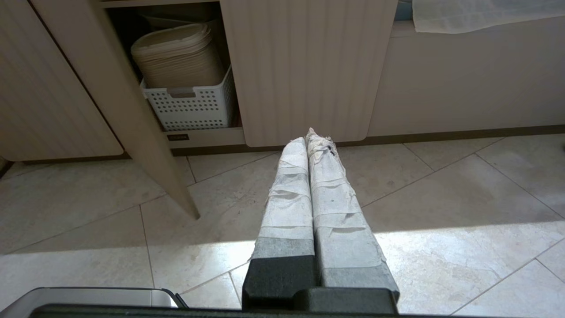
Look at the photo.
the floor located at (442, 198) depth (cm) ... 85.4
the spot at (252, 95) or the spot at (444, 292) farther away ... spot at (252, 95)
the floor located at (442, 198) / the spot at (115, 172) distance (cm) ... 108.1
